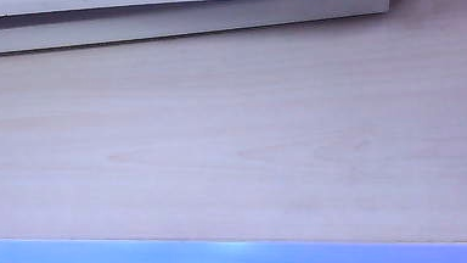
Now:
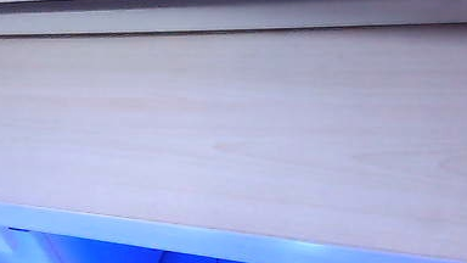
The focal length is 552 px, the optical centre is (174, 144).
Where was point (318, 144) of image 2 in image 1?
[205, 145]
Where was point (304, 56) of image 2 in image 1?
[190, 61]
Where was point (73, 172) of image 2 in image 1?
out of view
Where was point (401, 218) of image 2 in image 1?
[282, 208]
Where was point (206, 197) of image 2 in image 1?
[101, 209]
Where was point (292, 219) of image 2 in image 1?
[183, 221]
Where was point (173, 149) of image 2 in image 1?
[67, 164]
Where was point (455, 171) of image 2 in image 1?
[328, 158]
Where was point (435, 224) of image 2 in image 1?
[313, 210]
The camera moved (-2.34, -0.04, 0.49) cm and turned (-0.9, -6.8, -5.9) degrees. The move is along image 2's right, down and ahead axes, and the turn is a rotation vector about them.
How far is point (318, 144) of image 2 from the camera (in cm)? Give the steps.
Match in image 1: (205, 145)
Lens distortion: small
Corrected for the turn = (205, 145) rotated by (0.9, 6.8, 5.9) degrees = (272, 143)
Parallax in x = 272 − 318 = -46 px
Pixels from centre = 272 − 174 = 98 px
Depth = (focal length × move right − pixels from centre × move ahead) ÷ parallax = (552 × (-2.34) − 98 × 0.49) ÷ (-46) = (-1291.68 − 48.02) ÷ (-46) = -1339.7 ÷ (-46) = 29.1 cm
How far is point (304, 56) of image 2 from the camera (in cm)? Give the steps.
Match in image 1: (190, 61)
Lens distortion: small
Corrected for the turn = (190, 61) rotated by (0.9, 6.8, 5.9) degrees = (265, 57)
Parallax in x = 265 − 304 = -39 px
Pixels from centre = 265 − 174 = 91 px
Depth = (focal length × move right − pixels from centre × move ahead) ÷ parallax = (552 × (-2.34) − 91 × 0.49) ÷ (-39) = (-1291.68 − 44.59) ÷ (-39) = -1336.27 ÷ (-39) = 34.3 cm
